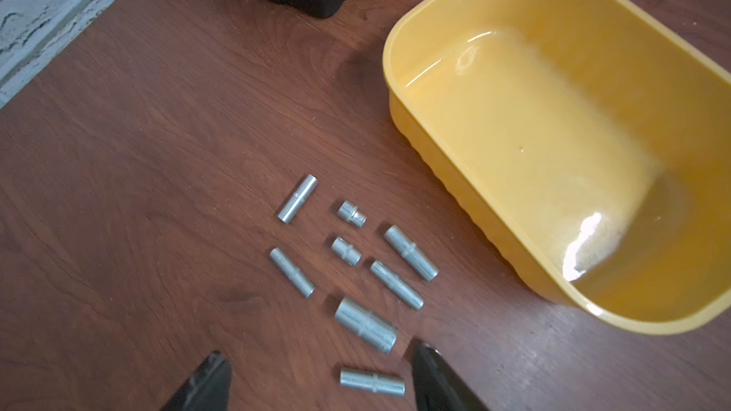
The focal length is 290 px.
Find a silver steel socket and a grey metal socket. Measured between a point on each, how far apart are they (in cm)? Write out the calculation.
Silver steel socket: at (294, 203), depth ≈ 25.5 cm
Grey metal socket: at (277, 256), depth ≈ 24.4 cm
Offset in the image plane ≈ 4.4 cm
Depth offset = 25.5 − 24.4 = 1.1 cm
Straight-line distance = √(offset in the image plane² + depth offset²) = √(4.4² + 1.1²) = 4.5 cm
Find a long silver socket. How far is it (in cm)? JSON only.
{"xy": [354, 316], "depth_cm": 21.4}
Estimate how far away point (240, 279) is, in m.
0.253
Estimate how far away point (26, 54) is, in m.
0.342
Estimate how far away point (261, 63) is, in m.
0.315
